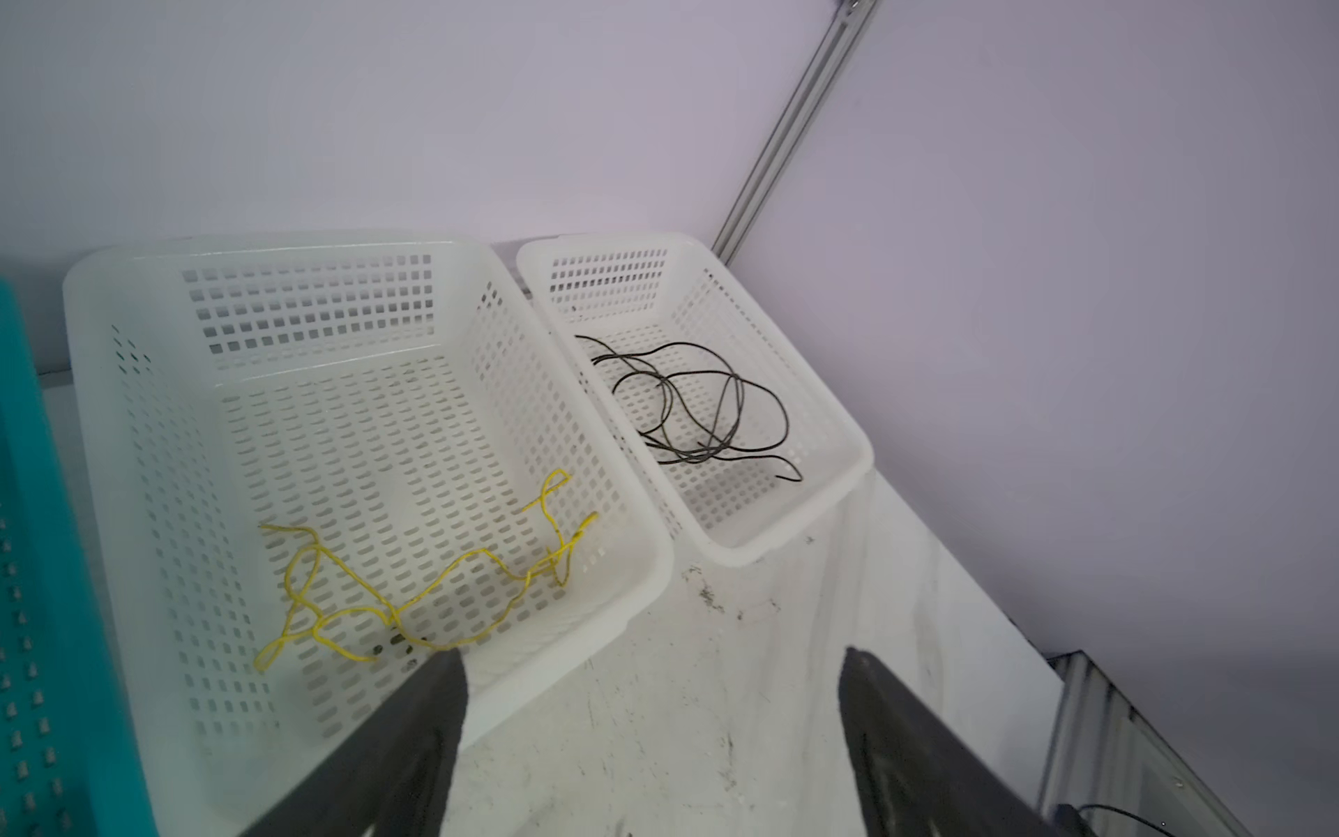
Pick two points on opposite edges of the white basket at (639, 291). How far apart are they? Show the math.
Actual size ≈ 35.2 cm
Edge pixels: (619, 235), (797, 533)
Size in pixels = sqrt((797 - 619)^2 + (533 - 235)^2) = 347 px
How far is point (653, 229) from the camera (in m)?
0.666
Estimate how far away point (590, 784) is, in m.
0.323
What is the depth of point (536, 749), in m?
0.321
